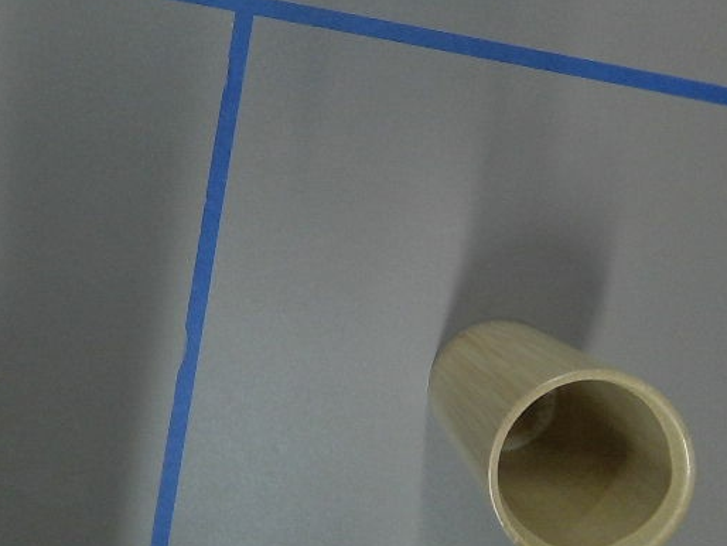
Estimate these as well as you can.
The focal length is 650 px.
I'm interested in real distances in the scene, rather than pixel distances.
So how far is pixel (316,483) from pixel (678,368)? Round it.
About 0.22 m.
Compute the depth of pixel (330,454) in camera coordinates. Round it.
About 0.38 m.
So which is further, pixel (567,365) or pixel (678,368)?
Pixel (678,368).
